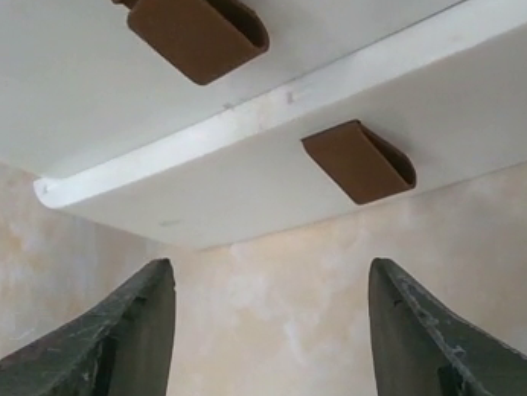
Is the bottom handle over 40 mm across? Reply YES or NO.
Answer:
NO
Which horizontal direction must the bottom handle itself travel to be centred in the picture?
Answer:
Left
